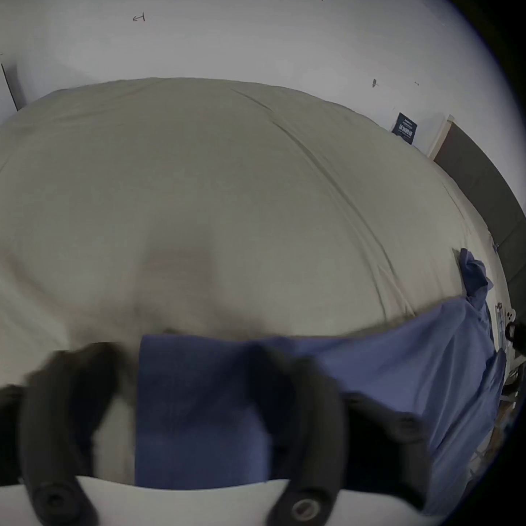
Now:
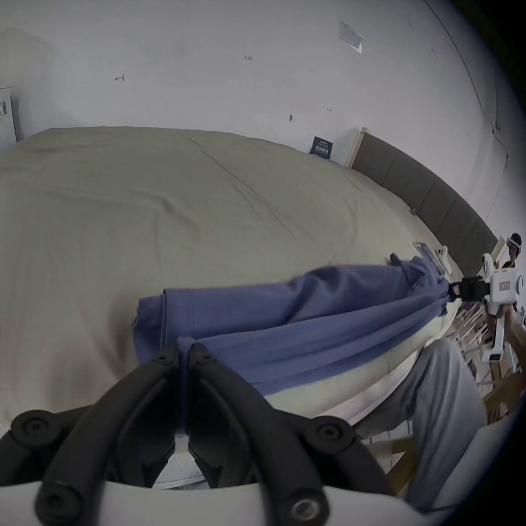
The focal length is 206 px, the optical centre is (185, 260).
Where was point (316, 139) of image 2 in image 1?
[401, 116]
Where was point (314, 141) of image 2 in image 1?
[398, 118]
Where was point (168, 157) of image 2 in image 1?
[209, 135]
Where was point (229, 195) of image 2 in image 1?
[350, 288]
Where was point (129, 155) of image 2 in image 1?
[131, 131]
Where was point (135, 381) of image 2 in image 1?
on the gripper
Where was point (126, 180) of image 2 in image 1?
[94, 223]
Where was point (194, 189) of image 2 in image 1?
[271, 269]
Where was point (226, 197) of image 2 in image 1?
[345, 301]
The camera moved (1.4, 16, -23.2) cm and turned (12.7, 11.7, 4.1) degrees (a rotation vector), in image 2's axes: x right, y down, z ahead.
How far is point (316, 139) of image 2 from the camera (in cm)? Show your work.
In image 1: (401, 116)
Lens distortion: too large to triangulate
Depth by eye ≈ 100.8 cm
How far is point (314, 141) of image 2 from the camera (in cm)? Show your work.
In image 1: (398, 118)
Lens distortion: too large to triangulate
Depth by eye ≈ 101.9 cm
